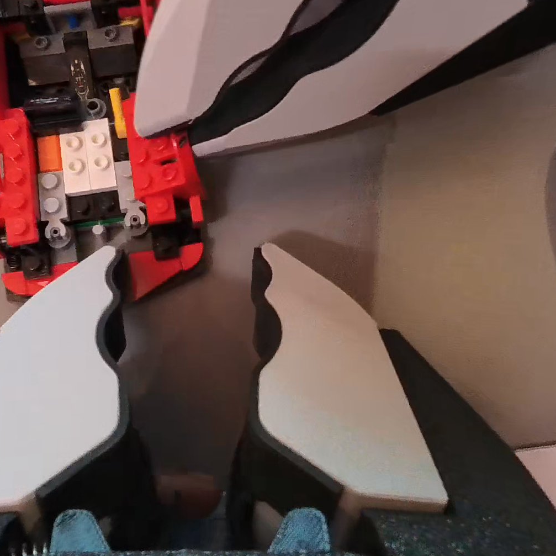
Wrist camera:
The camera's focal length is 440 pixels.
The z-distance from the camera to the surface at <518, 0> is 4.6 inches.
Measured from the camera, the closer of the surface at <517, 107> and the surface at <441, 421> is the surface at <441, 421>.
From where the picture was taken, the surface at <47, 477> is about 2.4 inches away.
The surface at <243, 240> lies at a distance from the surface at <47, 477> of about 4.0 inches.
Between the surface at <441, 421> and the surface at <517, 107>, the distance is 5.6 inches.
